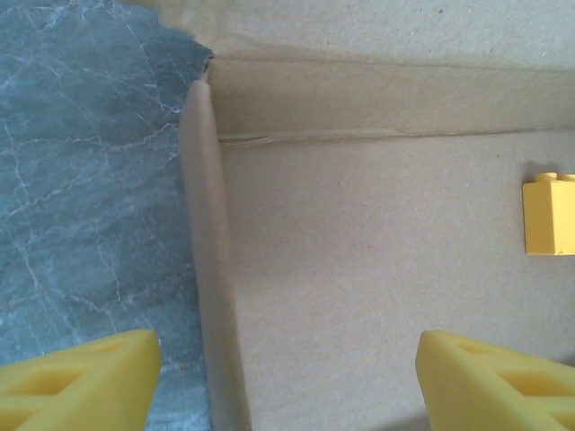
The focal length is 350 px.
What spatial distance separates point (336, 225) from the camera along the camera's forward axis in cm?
15.5

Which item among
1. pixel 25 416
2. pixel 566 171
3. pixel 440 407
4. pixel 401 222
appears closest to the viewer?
pixel 25 416

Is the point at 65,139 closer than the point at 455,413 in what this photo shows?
No

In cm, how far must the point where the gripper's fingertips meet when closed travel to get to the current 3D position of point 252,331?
5.0

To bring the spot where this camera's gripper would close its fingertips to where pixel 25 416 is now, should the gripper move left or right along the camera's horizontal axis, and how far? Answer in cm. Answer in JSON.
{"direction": "left", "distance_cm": 4.4}

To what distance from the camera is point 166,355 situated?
0.422 feet

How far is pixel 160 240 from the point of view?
13.0 centimetres

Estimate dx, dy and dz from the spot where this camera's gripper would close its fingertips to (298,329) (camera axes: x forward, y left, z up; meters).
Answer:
(0.053, -0.005, -0.012)

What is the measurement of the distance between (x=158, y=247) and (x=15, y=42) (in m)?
0.084

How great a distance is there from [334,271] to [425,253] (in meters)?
0.050

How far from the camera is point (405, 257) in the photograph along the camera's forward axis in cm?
16.7

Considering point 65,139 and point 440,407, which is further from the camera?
point 65,139

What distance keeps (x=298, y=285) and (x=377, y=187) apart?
0.059 m

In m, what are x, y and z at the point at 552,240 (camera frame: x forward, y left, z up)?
(0.179, -0.138, -0.012)

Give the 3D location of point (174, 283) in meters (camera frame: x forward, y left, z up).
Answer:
(0.131, 0.040, -0.025)

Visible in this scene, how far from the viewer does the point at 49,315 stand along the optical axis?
4.60 inches

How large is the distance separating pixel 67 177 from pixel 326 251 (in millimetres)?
103

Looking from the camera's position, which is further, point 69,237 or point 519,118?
point 519,118

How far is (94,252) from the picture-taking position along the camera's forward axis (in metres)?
0.123

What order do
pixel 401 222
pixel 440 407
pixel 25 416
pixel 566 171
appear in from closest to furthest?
pixel 25 416 → pixel 440 407 → pixel 401 222 → pixel 566 171

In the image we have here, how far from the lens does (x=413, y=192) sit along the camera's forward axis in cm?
17.1

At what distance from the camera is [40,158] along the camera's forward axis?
0.390ft

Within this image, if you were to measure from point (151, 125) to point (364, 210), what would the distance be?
0.316 ft

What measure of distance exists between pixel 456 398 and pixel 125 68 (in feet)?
0.474

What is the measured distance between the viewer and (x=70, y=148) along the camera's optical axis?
0.401ft

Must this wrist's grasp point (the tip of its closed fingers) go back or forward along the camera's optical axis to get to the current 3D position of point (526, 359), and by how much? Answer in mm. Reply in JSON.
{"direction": "back", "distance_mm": 20}

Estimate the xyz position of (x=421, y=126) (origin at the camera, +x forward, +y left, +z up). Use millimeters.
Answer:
(170, -67, 43)
